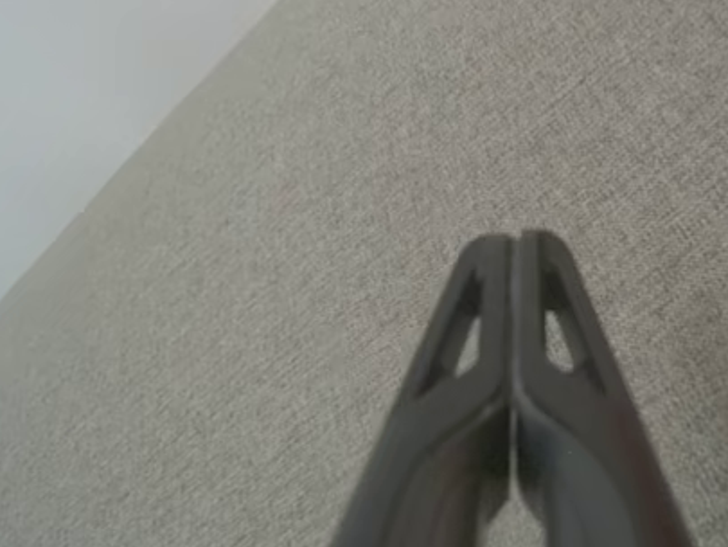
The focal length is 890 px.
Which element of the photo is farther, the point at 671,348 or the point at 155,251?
the point at 155,251

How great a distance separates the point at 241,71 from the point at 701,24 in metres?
0.231

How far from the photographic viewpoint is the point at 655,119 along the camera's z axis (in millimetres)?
170

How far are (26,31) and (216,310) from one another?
1.361 feet

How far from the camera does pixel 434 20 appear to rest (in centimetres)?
25.8

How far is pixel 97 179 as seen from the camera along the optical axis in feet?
2.257

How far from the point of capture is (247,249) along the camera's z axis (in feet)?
0.911

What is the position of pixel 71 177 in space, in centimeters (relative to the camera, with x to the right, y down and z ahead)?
(-20.6, -7.0, 68.7)

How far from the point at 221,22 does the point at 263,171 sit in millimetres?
346

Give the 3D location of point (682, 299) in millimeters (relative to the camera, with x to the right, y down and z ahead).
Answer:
(56, 5, 150)

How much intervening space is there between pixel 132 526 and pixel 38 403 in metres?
0.102

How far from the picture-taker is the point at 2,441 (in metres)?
0.350

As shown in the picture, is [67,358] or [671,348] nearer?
[671,348]

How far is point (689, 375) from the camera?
14.3 centimetres

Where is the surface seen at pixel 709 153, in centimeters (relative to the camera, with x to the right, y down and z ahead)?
(6.4, -2.2, 15.6)

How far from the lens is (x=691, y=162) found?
0.159 meters

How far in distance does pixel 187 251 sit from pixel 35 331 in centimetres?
10.6

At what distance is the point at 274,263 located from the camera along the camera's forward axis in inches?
10.22

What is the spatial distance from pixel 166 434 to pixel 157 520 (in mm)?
26

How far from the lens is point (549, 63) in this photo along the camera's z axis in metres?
0.203

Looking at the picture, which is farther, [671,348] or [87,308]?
[87,308]
